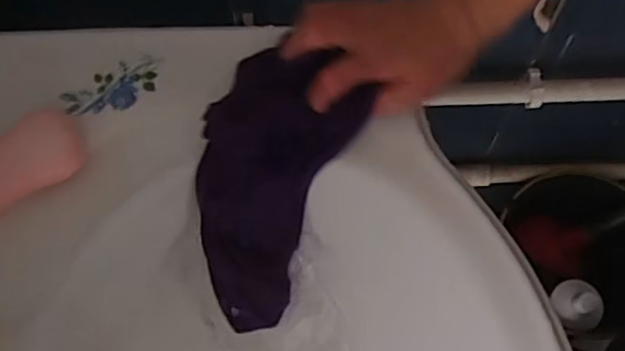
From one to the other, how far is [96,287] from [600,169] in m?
0.771

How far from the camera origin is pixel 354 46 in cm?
40.9

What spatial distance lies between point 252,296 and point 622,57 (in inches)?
20.99

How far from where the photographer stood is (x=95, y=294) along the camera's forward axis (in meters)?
0.425

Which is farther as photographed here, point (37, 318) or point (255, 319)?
point (255, 319)

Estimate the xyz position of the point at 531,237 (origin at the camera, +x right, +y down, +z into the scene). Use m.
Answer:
(0.343, 0.097, 0.998)

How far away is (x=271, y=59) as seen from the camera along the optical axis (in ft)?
1.383

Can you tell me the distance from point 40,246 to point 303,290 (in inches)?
7.04

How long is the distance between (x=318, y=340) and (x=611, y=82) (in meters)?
0.480

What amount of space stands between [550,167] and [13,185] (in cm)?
76.7

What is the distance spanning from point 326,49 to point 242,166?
0.093m

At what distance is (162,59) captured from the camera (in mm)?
459

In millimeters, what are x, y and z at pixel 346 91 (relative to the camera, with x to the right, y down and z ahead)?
(22, -54, 412)

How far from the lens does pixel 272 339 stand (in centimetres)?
46.5

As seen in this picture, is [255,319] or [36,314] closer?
[36,314]

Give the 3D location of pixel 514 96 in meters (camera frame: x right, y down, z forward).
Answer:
(0.231, -0.090, 0.729)

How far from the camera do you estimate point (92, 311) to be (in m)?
0.425

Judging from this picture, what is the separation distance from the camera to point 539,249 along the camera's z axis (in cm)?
98.6

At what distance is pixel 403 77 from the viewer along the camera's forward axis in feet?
1.354

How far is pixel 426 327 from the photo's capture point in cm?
43.4
